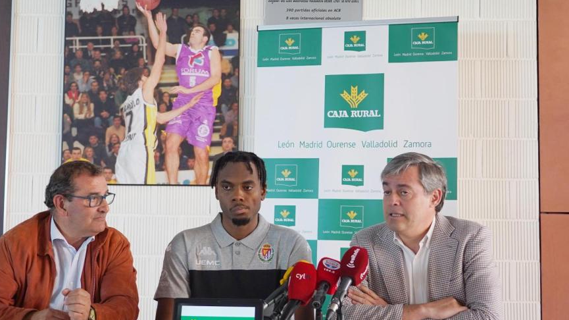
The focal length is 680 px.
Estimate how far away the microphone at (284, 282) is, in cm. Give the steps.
Edges: (302, 260), (265, 309)
Real size across the line of sight ≈ 15.5 cm
Size in pixels = √((302 − 265)² + (309 − 260)²) = 61 px
Depth = focal length × real size / size in pixels = 680 × 15.5 / 61 = 172.8 cm
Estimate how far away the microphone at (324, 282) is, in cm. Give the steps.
Edges: (327, 257), (320, 308)
Real size across the line of sight ≈ 13.1 cm
Size in pixels = √((327 − 320)² + (308 − 257)²) = 51 px
Depth = focal length × real size / size in pixels = 680 × 13.1 / 51 = 174.7 cm
